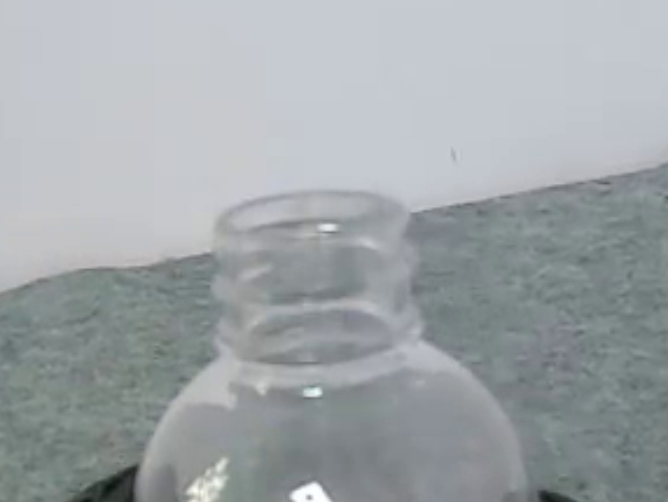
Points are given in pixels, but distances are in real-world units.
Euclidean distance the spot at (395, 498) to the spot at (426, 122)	47.5 centimeters.
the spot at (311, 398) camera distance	11.4 centimeters.
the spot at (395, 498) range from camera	11.0 centimeters.
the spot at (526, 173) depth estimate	61.6 centimeters.
